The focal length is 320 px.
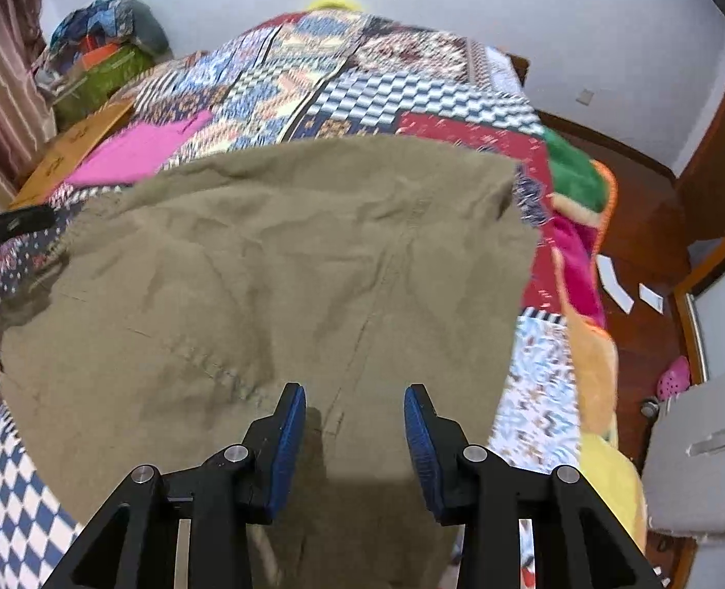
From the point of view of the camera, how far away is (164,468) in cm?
9.7

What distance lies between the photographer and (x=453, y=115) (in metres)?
0.294

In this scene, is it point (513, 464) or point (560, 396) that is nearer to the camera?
point (513, 464)

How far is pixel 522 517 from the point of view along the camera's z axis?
0.059m

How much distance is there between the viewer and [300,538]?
0.100m

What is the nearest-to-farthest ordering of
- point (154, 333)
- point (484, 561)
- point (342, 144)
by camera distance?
point (484, 561)
point (154, 333)
point (342, 144)

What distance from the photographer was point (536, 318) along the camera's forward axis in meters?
0.195

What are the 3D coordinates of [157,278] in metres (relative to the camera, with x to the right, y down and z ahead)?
(-0.115, -0.011, 0.153)

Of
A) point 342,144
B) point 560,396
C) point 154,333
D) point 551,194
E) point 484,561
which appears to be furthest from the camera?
point 551,194

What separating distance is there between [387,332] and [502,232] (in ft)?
0.372

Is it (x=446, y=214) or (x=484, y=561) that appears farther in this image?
(x=446, y=214)

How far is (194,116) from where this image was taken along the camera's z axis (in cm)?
38.6

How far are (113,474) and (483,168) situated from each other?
293 mm

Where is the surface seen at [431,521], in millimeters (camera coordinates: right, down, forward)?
(32, 100, 113)

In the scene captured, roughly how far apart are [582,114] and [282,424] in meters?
1.916

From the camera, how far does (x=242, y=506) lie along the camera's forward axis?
0.191 ft

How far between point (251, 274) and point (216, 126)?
0.776ft

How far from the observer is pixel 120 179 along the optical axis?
1.007 feet

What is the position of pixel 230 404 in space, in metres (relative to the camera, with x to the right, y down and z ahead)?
(-0.058, 0.047, 0.125)

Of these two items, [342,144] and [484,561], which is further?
[342,144]

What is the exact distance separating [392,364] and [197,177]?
0.202 meters

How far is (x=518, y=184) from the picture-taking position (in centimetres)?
25.3

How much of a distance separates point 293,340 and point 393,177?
0.135 metres
